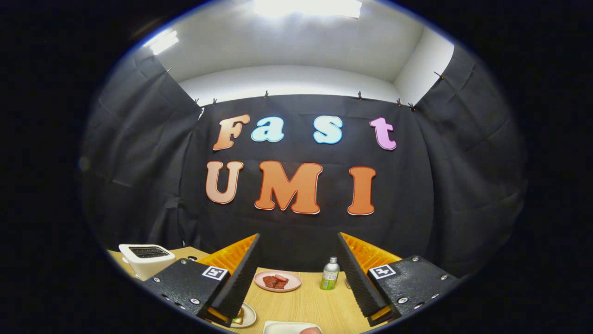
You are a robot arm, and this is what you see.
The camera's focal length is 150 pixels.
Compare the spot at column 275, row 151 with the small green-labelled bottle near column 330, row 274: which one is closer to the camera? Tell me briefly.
Closer: the small green-labelled bottle near column 330, row 274

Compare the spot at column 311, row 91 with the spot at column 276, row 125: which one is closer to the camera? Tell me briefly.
Closer: the spot at column 276, row 125

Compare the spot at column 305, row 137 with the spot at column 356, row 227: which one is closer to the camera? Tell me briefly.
Closer: the spot at column 356, row 227

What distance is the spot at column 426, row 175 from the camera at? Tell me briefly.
Somewhere near 30.1 in.

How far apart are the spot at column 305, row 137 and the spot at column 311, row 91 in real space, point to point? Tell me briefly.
Around 30.7 in, point to point.

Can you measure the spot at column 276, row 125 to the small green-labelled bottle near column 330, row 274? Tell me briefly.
Straight line: 39.9 in.

